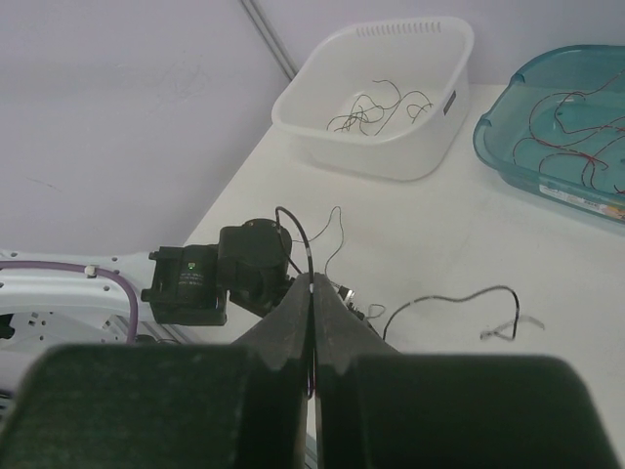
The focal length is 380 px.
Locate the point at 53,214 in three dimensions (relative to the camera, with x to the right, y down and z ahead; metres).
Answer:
(-0.521, -0.050, 0.754)

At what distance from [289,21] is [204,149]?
0.368m

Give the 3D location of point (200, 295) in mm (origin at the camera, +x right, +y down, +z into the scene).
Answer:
(-115, 57, 386)

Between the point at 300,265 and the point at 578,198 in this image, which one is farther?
the point at 300,265

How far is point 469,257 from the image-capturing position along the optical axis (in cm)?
58.0

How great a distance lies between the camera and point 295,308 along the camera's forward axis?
4.09 inches

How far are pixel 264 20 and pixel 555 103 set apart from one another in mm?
683

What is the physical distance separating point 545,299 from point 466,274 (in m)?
0.107

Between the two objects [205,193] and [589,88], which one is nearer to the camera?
[589,88]

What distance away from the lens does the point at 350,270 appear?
0.665 meters

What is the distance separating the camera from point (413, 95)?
0.800 m

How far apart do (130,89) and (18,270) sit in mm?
546

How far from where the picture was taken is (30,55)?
65.5 cm

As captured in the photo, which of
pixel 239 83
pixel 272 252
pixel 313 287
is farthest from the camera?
pixel 239 83

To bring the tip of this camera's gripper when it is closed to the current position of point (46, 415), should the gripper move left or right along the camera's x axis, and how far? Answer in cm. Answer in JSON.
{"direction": "left", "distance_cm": 2.0}

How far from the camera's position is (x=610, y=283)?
1.570 ft

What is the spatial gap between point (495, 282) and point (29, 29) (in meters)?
0.859

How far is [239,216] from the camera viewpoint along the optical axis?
0.873 meters

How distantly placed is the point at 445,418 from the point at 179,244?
1.014 metres

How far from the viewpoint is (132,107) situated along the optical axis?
79.9 cm

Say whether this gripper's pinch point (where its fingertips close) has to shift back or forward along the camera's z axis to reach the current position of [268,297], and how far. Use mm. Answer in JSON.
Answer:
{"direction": "forward", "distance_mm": 243}

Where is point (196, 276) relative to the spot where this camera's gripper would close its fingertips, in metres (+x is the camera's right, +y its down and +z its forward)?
(-0.119, 0.020, 0.243)

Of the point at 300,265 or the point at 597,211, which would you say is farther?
the point at 300,265

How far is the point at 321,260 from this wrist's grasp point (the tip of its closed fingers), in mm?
554

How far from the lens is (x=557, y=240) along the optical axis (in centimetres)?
53.3

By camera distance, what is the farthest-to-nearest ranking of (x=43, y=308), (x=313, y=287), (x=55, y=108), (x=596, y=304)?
1. (x=55, y=108)
2. (x=596, y=304)
3. (x=43, y=308)
4. (x=313, y=287)

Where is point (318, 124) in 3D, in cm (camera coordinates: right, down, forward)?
(1.2, -25.8, 85.3)
